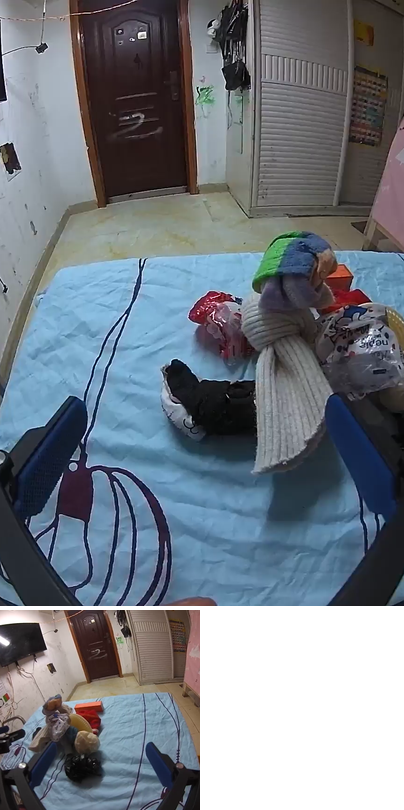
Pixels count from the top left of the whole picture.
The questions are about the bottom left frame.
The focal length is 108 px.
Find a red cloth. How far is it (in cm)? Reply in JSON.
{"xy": [91, 718], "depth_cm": 27.9}
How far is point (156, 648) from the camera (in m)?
1.439
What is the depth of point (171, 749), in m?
0.175
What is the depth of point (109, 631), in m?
1.844
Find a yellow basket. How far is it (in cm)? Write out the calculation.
Location: (81, 723)
Endpoints: (69, 716), (93, 732)
Size in pixels = √((93 - 69)² + (732 - 716)²) = 29 px
Actual size ≈ 6.4 cm
Distance = focal length × actual size / size in pixels = 108 × 6.4 / 29 = 23.8 cm
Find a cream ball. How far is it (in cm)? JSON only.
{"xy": [87, 742], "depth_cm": 19.7}
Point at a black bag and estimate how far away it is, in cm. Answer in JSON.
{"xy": [83, 768], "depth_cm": 16.5}
